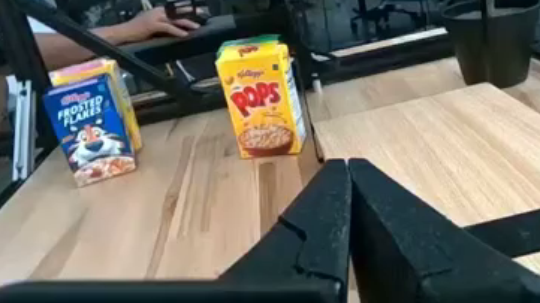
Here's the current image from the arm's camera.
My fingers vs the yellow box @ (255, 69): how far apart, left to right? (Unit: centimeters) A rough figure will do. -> 7 left
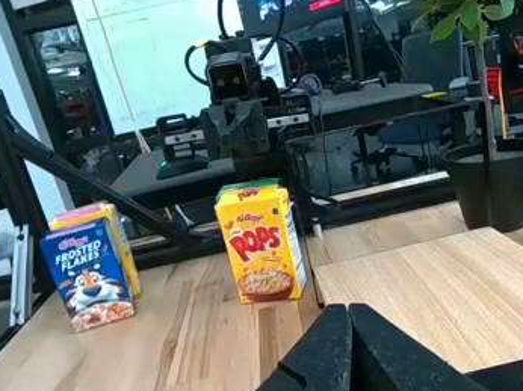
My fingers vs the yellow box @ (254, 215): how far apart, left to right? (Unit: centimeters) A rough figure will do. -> 7 left
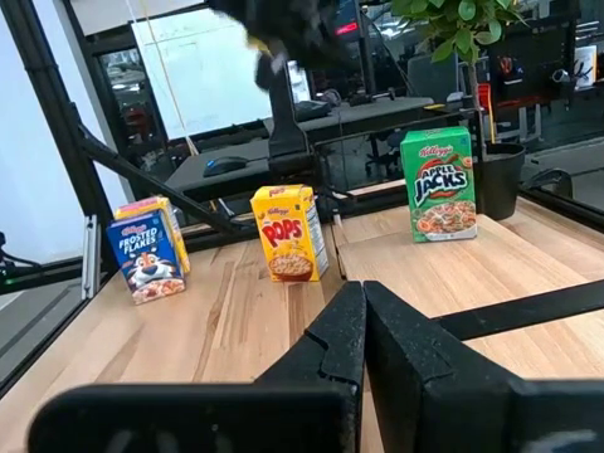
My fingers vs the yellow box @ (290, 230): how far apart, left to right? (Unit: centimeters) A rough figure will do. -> 7 left
